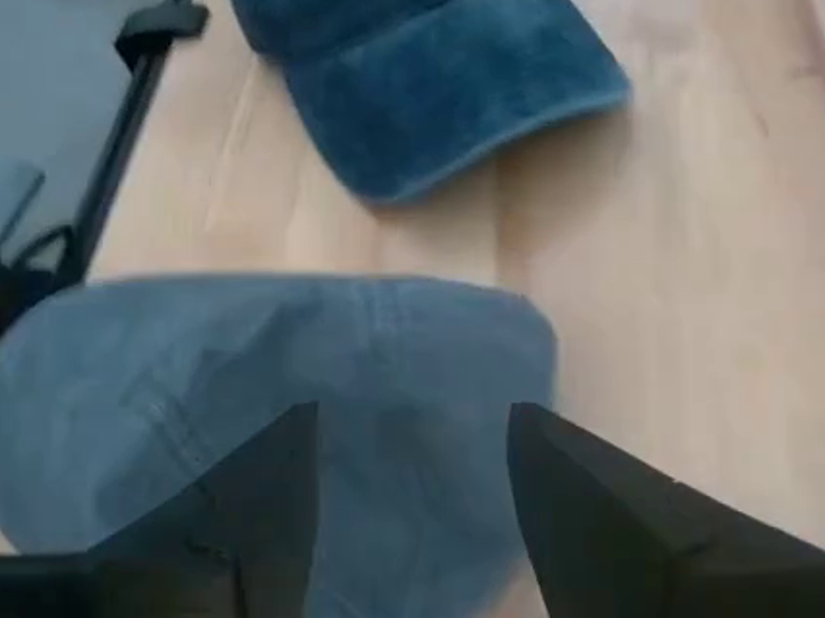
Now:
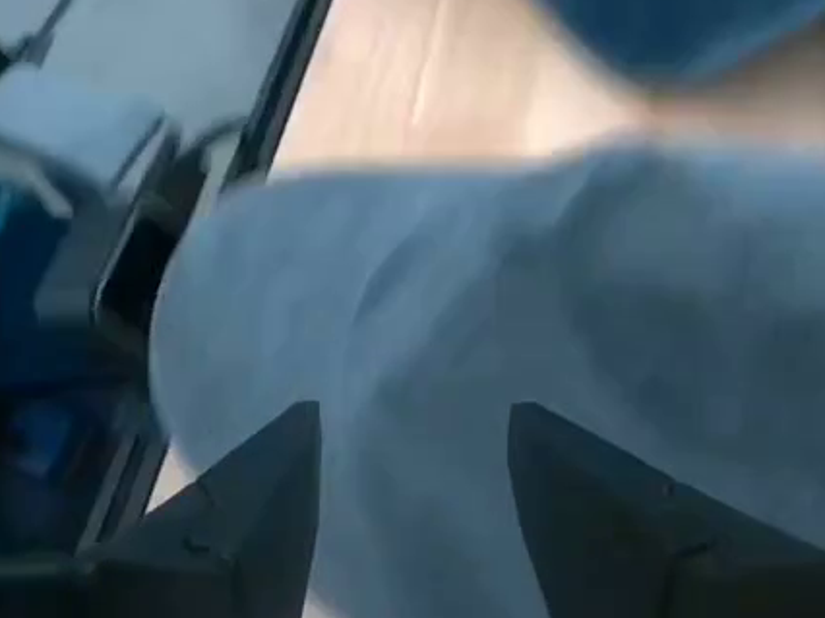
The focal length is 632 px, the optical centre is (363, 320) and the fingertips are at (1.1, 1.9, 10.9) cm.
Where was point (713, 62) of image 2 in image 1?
[420, 185]
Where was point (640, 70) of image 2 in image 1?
[370, 192]
